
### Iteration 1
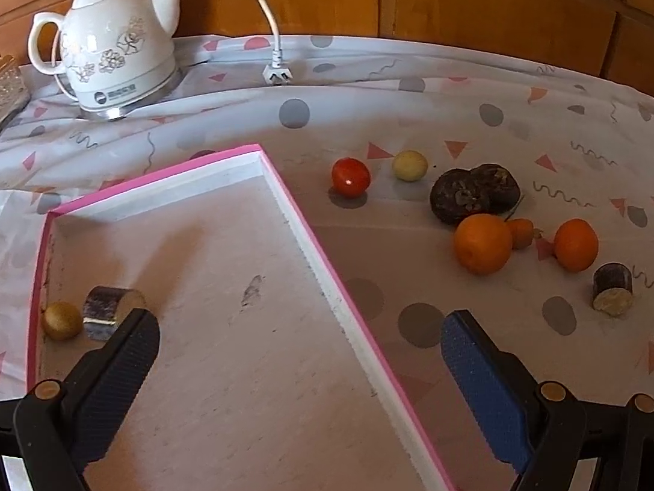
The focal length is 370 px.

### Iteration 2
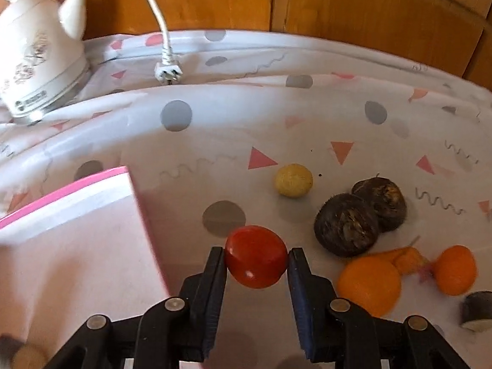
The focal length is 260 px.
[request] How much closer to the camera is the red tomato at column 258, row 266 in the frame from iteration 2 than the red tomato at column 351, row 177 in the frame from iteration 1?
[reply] 0.167 meters
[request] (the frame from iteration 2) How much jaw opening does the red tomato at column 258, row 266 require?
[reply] 0.026 meters
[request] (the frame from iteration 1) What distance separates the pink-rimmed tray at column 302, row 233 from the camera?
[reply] 0.228 meters
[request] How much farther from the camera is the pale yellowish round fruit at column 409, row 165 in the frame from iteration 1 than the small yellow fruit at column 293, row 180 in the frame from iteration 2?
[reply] 0.097 meters
